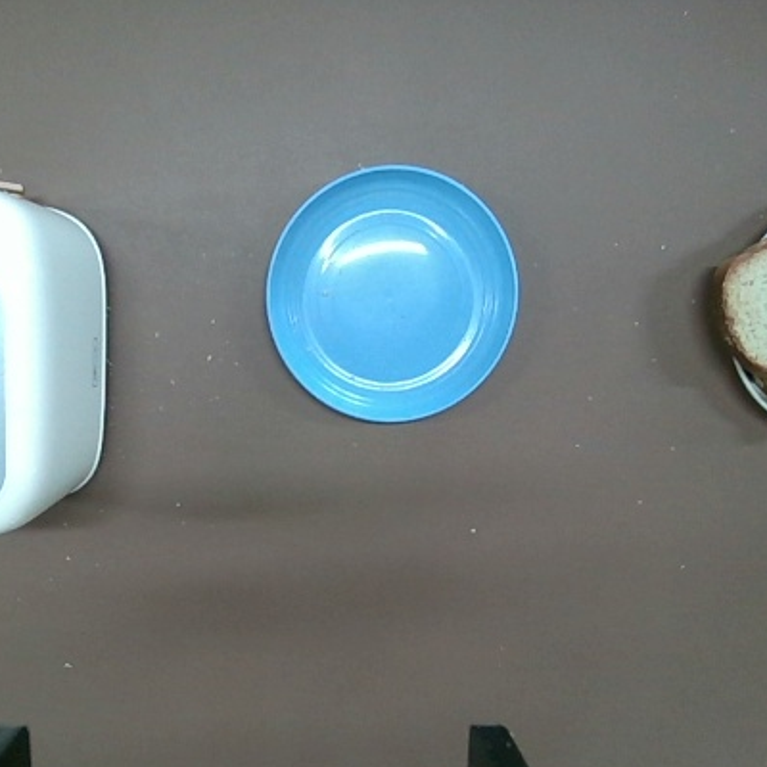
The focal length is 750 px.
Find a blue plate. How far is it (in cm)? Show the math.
Location: (394, 278)
Opposite edges: (392, 167), (392, 420)
Size in pixels = 420 - 167 = 253 px
Real size: about 19.6 cm
Distance from the camera = focal length * real size / size in pixels = 750 * 19.6 / 253 = 58.1 cm
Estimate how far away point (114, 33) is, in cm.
56.6
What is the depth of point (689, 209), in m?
0.60
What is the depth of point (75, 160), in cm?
58.4
